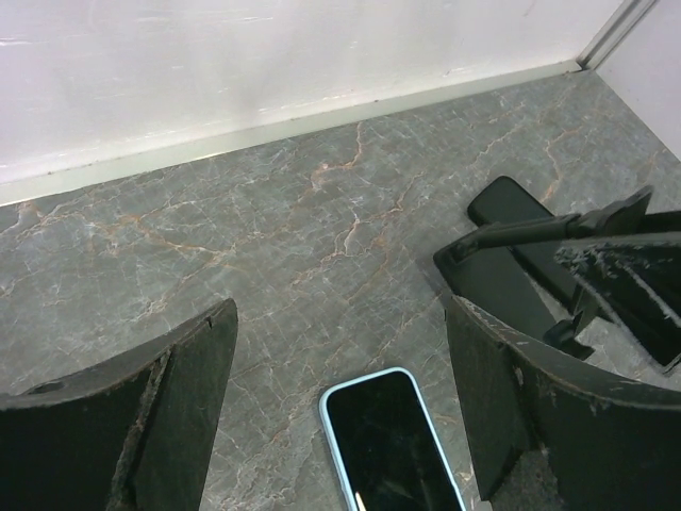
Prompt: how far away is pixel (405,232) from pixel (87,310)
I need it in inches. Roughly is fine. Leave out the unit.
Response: 10

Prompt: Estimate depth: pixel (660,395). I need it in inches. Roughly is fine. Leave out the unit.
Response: 3

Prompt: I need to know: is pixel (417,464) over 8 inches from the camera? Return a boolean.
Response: true

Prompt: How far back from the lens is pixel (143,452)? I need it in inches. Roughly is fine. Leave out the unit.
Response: 3

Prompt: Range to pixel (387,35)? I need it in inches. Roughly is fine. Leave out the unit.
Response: 16

